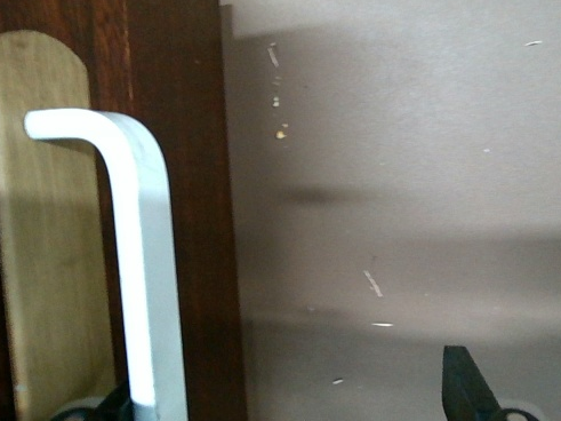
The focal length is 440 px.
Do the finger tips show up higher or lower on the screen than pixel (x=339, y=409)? Higher
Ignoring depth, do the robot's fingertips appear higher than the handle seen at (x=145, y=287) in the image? No
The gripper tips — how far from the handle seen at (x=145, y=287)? Approx. 74 mm
